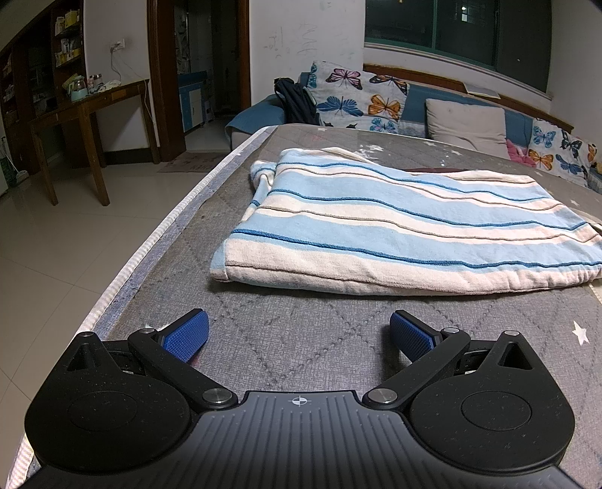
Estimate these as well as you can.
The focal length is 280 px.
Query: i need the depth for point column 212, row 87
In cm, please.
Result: 312.9 centimetres.
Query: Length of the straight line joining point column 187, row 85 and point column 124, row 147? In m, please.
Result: 1.033 metres.
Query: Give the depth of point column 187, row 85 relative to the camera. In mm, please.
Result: 2560 millimetres.
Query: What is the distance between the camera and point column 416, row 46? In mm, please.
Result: 1890 millimetres.
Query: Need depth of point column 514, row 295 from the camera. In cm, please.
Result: 16.6 centimetres.
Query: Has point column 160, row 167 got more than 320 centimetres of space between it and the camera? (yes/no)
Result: No.
